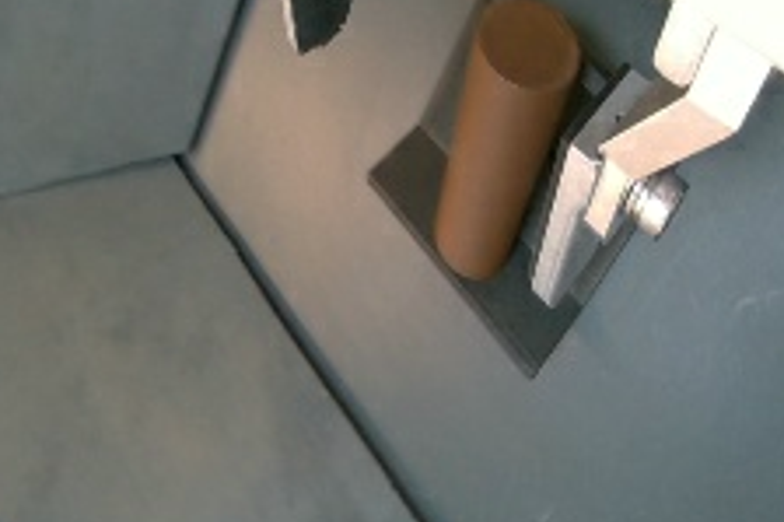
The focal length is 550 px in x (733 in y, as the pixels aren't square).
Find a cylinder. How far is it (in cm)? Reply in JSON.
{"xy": [523, 68], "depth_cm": 20.0}
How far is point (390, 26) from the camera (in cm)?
32.9
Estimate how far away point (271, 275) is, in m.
0.400
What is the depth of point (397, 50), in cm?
32.8
